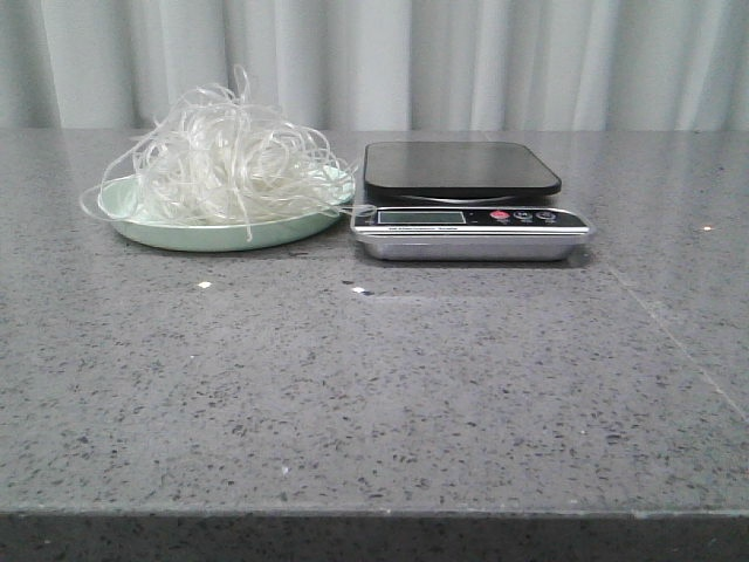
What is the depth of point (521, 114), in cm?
80.2
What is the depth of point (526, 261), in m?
0.344
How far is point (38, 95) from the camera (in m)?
0.817
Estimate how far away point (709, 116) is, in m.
0.755
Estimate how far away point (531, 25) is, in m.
0.767
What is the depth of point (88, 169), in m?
0.789
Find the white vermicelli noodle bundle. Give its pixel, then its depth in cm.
(272, 164), 34.9 cm
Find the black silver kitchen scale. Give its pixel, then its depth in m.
(480, 200), 0.385 m
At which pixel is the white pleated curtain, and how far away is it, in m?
(379, 70), 0.743 m
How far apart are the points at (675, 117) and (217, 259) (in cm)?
69.2
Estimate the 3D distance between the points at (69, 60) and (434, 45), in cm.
47.9
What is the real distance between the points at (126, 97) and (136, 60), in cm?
6.0
